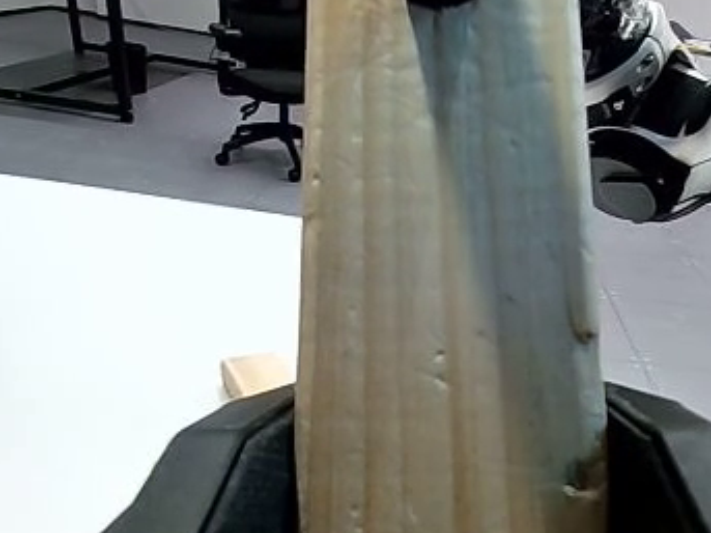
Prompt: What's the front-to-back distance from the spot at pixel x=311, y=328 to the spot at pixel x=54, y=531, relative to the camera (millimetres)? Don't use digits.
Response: two hundred seventeen millimetres

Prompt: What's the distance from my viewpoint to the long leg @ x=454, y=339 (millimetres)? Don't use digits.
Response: seventy-nine millimetres

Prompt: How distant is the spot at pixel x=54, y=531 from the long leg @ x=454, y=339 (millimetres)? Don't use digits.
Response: two hundred ninety-three millimetres

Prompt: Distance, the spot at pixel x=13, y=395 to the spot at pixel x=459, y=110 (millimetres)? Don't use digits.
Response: three hundred seventy-nine millimetres

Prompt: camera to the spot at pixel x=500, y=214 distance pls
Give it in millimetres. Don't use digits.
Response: eighty-four millimetres

